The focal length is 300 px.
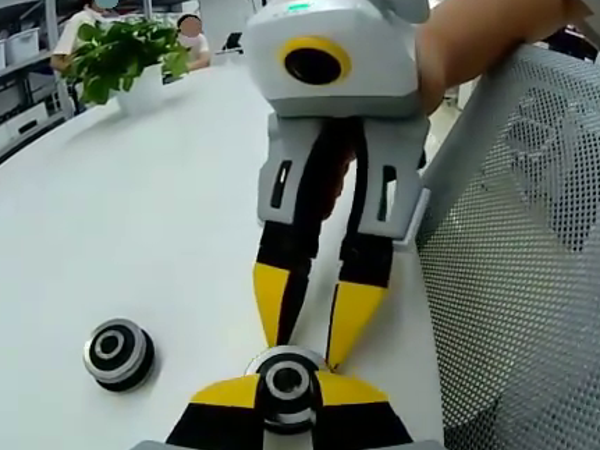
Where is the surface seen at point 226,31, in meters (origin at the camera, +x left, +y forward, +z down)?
(1.199, 3.987, -3.191)

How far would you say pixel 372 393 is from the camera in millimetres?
87

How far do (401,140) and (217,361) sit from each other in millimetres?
146

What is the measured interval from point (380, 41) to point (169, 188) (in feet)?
0.904

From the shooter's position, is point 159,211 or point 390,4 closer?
point 390,4

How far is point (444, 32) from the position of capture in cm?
16.8

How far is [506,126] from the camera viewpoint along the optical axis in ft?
0.600

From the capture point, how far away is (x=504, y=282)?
0.154 meters

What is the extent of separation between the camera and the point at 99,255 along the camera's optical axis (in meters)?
0.215

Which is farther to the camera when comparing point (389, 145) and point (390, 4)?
point (389, 145)

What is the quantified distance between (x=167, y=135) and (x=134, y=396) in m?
0.449

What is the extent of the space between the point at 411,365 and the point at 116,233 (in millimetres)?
264

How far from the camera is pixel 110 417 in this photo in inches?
4.26

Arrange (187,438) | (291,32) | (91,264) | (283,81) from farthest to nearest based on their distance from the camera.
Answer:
(91,264) > (283,81) > (291,32) > (187,438)

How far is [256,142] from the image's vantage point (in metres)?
0.397

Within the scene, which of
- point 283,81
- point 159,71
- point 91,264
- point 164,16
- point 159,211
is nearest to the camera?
point 283,81

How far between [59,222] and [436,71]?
15.66 inches

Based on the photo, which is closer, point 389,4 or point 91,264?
point 389,4

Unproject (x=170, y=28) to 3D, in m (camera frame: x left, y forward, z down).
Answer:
(0.337, 0.596, -0.521)

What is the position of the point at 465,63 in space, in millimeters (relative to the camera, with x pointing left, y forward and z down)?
(-128, 179, -128)

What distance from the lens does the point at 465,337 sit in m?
0.160

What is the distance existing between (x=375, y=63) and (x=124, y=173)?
1.214ft

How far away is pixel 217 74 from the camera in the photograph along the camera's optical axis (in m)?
1.169
